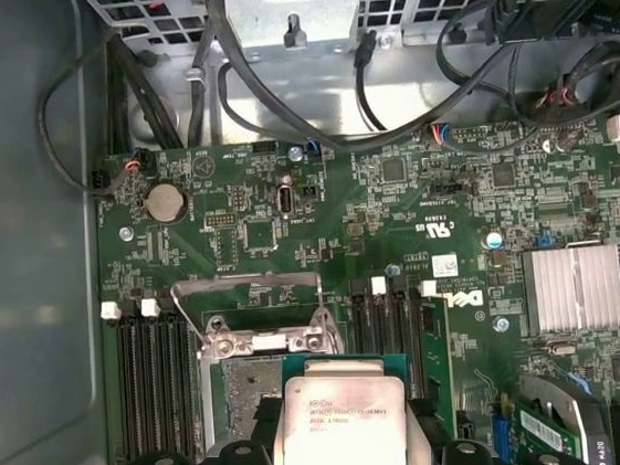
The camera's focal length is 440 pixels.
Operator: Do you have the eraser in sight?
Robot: Nope.
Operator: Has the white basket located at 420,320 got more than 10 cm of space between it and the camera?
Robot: I can't answer that: there isn't a white basket in the photo.
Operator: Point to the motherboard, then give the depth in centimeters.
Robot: 410,197, 23.3 cm
